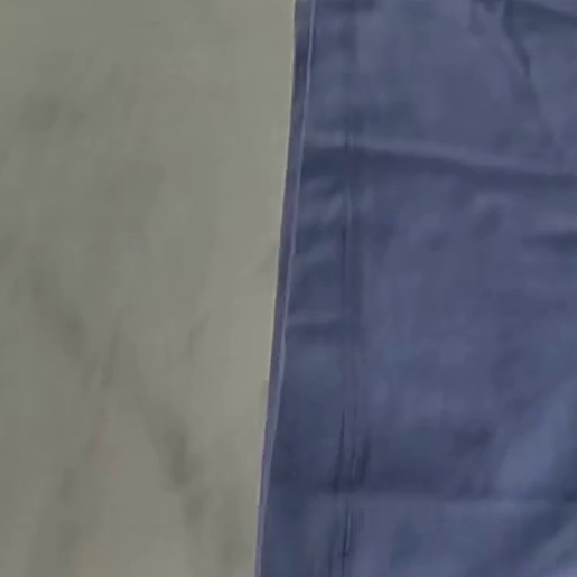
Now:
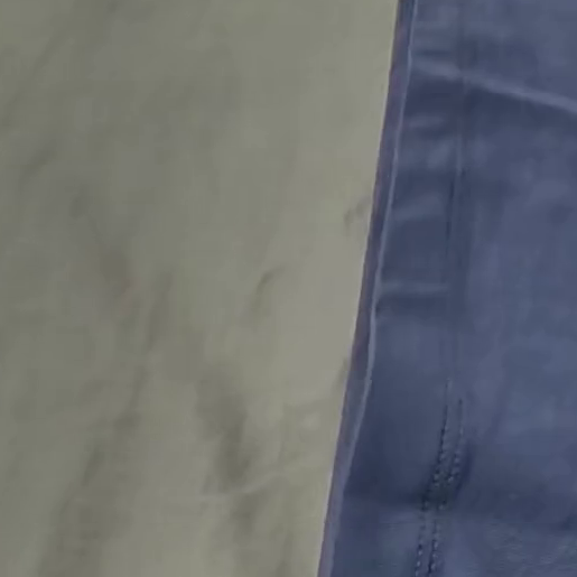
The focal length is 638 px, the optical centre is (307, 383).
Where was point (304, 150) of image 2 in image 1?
[219, 220]
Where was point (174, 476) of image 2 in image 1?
[133, 490]
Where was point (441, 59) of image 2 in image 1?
[330, 129]
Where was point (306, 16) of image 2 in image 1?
[215, 105]
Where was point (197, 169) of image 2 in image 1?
[133, 245]
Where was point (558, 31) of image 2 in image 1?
[434, 89]
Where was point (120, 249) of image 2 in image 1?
[74, 316]
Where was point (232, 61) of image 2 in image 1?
[155, 151]
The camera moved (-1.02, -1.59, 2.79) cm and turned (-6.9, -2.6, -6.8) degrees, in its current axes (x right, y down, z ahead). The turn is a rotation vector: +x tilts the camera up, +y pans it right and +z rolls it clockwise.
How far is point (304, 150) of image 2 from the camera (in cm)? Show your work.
Same point in image 1: (219, 220)
Lens distortion: too large to triangulate
Estimated depth ≈ 16.2 cm
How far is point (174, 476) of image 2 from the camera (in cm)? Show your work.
Same point in image 1: (133, 490)
Lens distortion: small
With the camera's turn undone = (133, 490) rotated by (6.9, 2.6, 6.8) degrees = (159, 393)
Parallax in y = 393 - 476 = -83 px
Pixels from centre = 393 - 383 = 10 px
Depth = (focal length · move down - pixels from centre · move ahead) / parallax = (638 · (-1.59) - 10 · 2.79) / (-83) = (-1014.42 - 27.9) / (-83) = -1042.32 / (-83) = 12.6 cm
